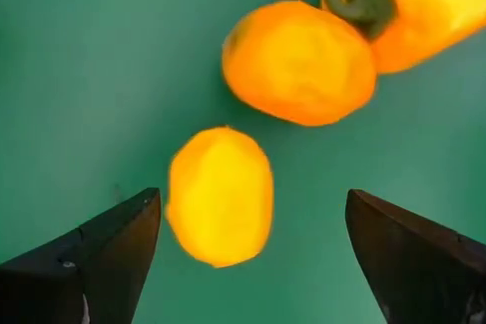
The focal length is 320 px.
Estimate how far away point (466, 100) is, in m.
0.221
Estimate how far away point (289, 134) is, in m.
0.202
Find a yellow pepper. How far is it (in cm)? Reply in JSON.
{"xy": [415, 5], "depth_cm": 13.9}
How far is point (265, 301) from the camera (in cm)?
20.8
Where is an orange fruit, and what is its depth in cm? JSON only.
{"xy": [221, 175], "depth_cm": 14.1}
